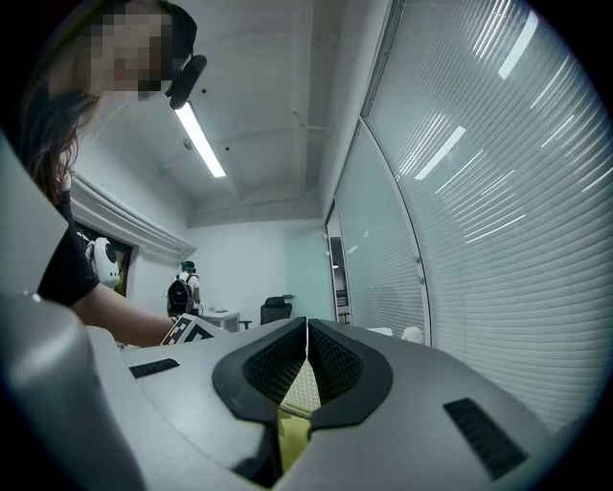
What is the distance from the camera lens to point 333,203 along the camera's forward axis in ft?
7.10

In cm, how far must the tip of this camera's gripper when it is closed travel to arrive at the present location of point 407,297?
80.3

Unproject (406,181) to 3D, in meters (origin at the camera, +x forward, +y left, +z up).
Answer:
(0.637, -0.518, 0.330)

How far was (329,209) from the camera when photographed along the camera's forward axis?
2.31 metres

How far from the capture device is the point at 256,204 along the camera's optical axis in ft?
9.55

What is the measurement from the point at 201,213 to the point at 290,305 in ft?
9.26

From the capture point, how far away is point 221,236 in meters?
2.66

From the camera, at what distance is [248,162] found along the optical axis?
2.44 meters

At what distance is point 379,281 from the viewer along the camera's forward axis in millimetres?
945

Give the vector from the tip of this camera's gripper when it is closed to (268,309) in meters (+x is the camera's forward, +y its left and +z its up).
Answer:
(1.914, 0.578, -0.914)

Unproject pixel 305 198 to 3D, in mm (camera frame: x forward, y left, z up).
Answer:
(2995, 57, 994)

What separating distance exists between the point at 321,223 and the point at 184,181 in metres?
3.05

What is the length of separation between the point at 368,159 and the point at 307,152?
1.82 meters

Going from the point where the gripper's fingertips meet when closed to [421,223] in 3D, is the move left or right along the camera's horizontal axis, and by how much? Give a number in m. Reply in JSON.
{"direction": "right", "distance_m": 0.543}

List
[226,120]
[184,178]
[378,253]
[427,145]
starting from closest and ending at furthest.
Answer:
1. [427,145]
2. [378,253]
3. [226,120]
4. [184,178]

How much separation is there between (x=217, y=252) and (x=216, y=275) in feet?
1.47

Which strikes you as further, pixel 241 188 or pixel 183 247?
pixel 241 188

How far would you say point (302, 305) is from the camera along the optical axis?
7.549ft

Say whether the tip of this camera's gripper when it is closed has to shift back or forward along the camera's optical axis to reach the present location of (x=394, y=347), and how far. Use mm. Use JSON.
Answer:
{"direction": "back", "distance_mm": 47}

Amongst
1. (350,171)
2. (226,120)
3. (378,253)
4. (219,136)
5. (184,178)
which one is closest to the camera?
(378,253)

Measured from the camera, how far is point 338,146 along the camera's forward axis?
1.53 meters

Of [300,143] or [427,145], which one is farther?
[300,143]

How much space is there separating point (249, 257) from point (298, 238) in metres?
0.97

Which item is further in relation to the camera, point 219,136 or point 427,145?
point 219,136

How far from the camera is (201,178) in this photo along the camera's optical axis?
2454 millimetres

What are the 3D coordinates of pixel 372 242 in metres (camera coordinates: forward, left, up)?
(1.051, -0.492, 0.019)

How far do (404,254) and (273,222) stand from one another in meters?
2.46
